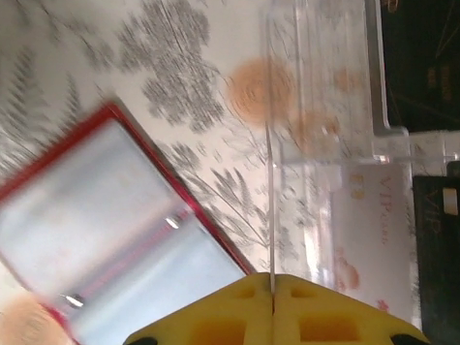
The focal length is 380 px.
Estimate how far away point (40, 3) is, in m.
0.226
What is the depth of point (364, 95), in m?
0.236
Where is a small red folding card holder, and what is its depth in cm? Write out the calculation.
Position in the image: (98, 230)
Edge pixels: (39, 297), (182, 183)
Size in the image = sqrt((182 - 39)^2 + (297 - 183)^2) = 183 px
Physical size ≈ 10.4 cm
Distance = focal length * physical size / size in the image = 380 * 10.4 / 183 = 21.6 cm
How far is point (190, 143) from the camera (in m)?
0.228
